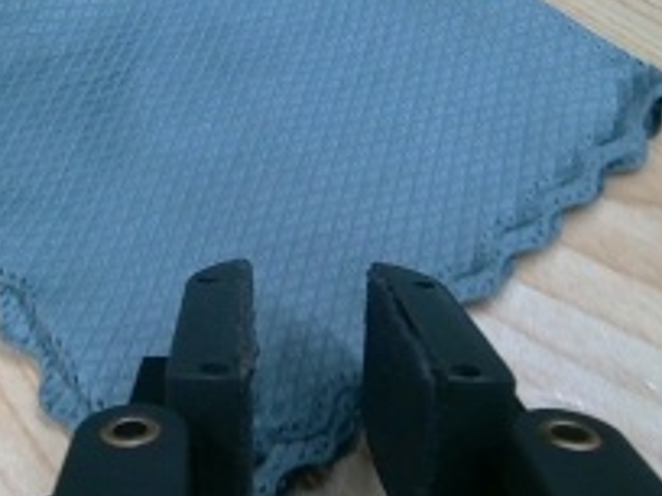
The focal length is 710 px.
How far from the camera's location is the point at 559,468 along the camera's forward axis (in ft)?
0.21

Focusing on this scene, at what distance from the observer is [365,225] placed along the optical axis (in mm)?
127

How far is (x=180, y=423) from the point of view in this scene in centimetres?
6.7

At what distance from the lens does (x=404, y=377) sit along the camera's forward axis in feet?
0.26

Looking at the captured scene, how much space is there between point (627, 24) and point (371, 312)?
0.362 ft

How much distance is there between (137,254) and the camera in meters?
0.12

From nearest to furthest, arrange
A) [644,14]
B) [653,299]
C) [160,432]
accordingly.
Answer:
[160,432]
[653,299]
[644,14]

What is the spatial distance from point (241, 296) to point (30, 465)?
0.154 feet

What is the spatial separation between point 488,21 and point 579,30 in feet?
0.06

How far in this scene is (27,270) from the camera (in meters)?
0.12

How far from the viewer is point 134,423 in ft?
0.22

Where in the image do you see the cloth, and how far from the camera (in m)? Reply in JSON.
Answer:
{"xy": [264, 124], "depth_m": 0.141}

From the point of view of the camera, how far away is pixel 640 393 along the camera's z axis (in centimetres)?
11.7

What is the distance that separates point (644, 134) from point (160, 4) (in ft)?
0.34

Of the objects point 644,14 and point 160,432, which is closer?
point 160,432

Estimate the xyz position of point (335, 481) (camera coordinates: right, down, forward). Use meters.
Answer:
(0.001, 0.035, 0.103)

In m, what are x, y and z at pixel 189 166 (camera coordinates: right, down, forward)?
(-0.027, -0.015, 0.134)

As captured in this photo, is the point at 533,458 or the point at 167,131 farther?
the point at 167,131
